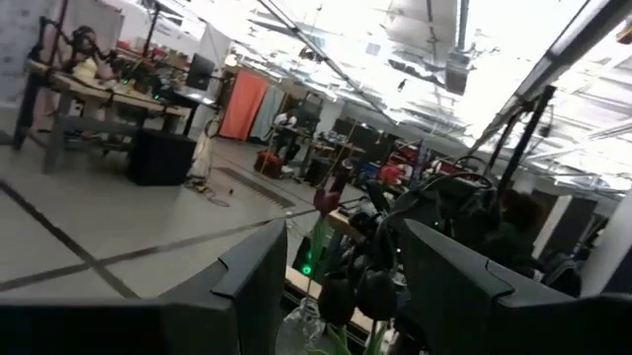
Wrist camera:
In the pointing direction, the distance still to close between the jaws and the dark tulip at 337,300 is fourteen centimetres.
